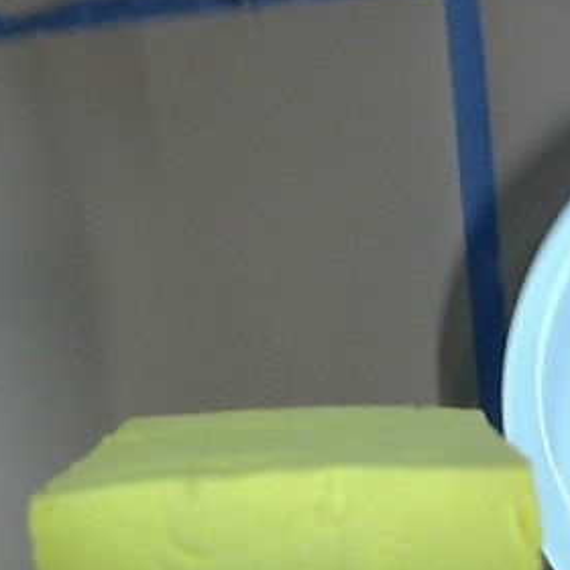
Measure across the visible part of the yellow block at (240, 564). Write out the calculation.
Physical size ≈ 6.6 cm
Edge pixels: (35, 564), (540, 564)
Size in pixels = 540 - 35 = 505 px
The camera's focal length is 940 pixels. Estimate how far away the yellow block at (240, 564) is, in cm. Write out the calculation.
Distance from the camera = focal length · physical size / size in pixels = 940 · 6.6 / 505 = 12.3 cm
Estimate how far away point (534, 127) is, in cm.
27.2
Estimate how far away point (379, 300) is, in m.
0.281
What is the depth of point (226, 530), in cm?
12.5
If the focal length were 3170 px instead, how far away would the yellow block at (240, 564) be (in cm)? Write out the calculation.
Distance from the camera = focal length · physical size / size in pixels = 3170 · 6.6 / 505 = 41.4 cm
